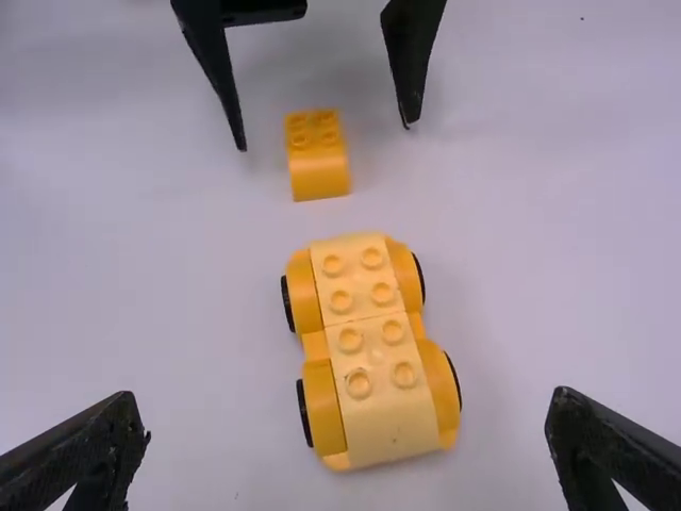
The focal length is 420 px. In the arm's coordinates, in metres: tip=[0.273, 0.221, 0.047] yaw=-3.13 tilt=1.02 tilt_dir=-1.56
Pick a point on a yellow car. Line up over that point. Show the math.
Yellow car: pixel (379, 394)
Where the gripper would land: (347, 450)
Offset right in the image ≈ 0.011 m
Offset up in the image ≈ 0.017 m
Image right, in the arm's axes = (cos(yaw), sin(yaw)) = (cos(-3.13), sin(-3.13)) = (-1.000, -0.012)
Image up, in the arm's axes = (-sin(yaw), cos(yaw)) = (0.012, -1.000)
Move = offset right × image right + offset up × image up = 0.011 × (-1.000, -0.012) + 0.017 × (0.012, -1.000) = (-0.011, -0.017) m
New position = tip + move = (0.273, 0.221) + (-0.011, -0.017) = (0.262, 0.204) m
Distance to move = √((-0.011)² + (-0.017)²) = 0.02025 m
Lined up before moving (within 0.02 m)? 0.02025 ≥ 0.02, so no
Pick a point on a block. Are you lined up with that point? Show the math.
Block: pixel (315, 141)
Where the gripper would land: (347, 450)
Offset right in the image ≈ -0.016 m
Offset up in the image ≈ 0.157 m
Image right, in the arm's axes = (cos(yaw), sin(yaw)) = (cos(-3.13), sin(-3.13)) = (-1.000, -0.012)
Image up, in the arm's axes = (-sin(yaw), cos(yaw)) = (0.012, -1.000)
Move = offset right × image right + offset up × image up = -0.016 × (-1.000, -0.012) + 0.157 × (0.012, -1.000) = (0.018, -0.157) m
New position = tip + move = (0.273, 0.221) + (0.018, -0.157) = (0.291, 0.064) m
Distance to move = √(0.018² + (-0.157)²) = 0.158 m
Lined up (within 0.02 m)? 0.158 ≥ 0.02, so no
